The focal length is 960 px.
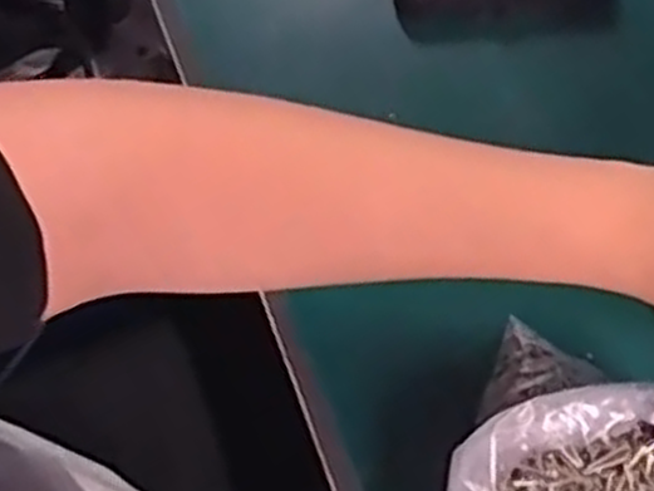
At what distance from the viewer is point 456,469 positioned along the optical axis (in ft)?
1.151

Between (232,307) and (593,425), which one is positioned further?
(232,307)

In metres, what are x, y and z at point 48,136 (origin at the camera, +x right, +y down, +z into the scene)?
(-0.088, -0.035, 0.314)

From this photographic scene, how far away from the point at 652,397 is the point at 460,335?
0.091 metres

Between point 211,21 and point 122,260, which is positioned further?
point 211,21

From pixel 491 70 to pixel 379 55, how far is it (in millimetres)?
54

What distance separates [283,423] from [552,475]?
31.1 centimetres

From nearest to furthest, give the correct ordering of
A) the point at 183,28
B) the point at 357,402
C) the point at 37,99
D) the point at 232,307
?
1. the point at 37,99
2. the point at 357,402
3. the point at 183,28
4. the point at 232,307

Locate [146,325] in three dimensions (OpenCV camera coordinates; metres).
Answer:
(-0.116, 0.051, 0.633)

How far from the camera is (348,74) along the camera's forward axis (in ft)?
1.512

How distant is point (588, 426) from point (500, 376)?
58mm

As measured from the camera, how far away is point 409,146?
334mm

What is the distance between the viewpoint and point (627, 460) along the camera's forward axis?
14.23 inches

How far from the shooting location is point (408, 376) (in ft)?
1.350

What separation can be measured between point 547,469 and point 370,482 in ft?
0.260

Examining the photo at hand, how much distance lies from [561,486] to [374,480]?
0.082 m

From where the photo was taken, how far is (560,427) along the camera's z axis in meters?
0.348

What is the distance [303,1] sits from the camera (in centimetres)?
46.7

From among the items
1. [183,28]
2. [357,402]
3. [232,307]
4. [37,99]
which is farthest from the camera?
[232,307]

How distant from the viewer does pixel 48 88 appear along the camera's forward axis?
0.328 meters

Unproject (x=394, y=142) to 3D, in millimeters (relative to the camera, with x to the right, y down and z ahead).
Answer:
(24, -36, 333)

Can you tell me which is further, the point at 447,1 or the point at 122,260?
the point at 447,1

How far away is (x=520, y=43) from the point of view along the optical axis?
0.446 metres
